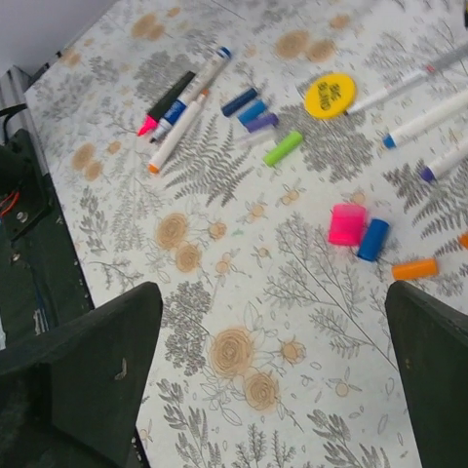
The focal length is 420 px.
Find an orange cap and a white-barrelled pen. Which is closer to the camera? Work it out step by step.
Orange cap: at (421, 268), depth ~ 29.5 cm
White-barrelled pen: at (177, 132), depth ~ 46.8 cm
Compare the depths: 29.5 < 46.8
Closer: orange cap
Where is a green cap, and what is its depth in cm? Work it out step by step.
Pixel: (278, 153)
Opposite edges: (266, 163), (299, 133)
Size in pixels = sqrt((299 - 266)**2 + (163 - 133)**2) = 45 px
Actual size ~ 4.1 cm
Depth = focal length * actual size / size in pixels = 420 * 4.1 / 45 = 38.3 cm
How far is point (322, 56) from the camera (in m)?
0.427
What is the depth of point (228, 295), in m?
0.368
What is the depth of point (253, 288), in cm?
36.0
